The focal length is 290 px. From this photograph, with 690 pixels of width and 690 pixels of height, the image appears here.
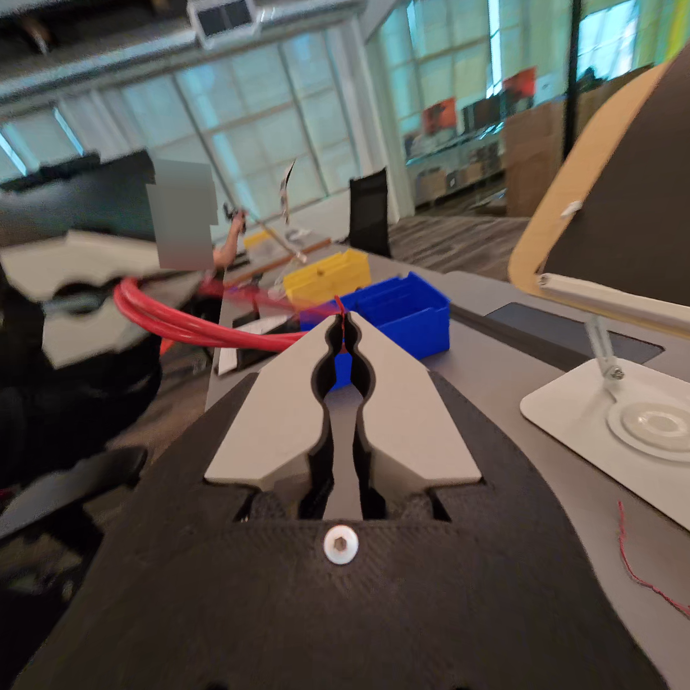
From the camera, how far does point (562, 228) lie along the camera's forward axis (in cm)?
31.5

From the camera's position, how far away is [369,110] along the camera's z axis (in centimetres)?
445.5

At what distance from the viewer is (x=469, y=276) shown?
78.6cm

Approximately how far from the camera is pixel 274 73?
4195 mm

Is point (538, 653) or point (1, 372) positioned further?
point (1, 372)

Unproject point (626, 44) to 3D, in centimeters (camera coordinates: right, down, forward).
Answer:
(330.1, -351.6, 338.9)

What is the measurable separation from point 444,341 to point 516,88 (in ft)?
20.534

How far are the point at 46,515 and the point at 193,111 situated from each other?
5.364m

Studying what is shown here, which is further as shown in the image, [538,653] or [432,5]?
[432,5]

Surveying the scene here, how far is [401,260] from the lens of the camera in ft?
11.009

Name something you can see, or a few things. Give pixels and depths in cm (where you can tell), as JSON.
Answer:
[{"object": "thin red tie", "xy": [339, 301]}, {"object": "yellow bin", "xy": [328, 276], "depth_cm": 95.8}]

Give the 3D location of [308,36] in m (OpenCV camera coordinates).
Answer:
(-0.523, -4.415, 4.147)

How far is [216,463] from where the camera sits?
0.066 m

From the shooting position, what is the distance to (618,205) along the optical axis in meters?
0.273

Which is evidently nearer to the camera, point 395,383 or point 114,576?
point 114,576

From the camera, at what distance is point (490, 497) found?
0.061m

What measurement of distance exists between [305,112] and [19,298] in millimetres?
5651

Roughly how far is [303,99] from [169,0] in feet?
5.869
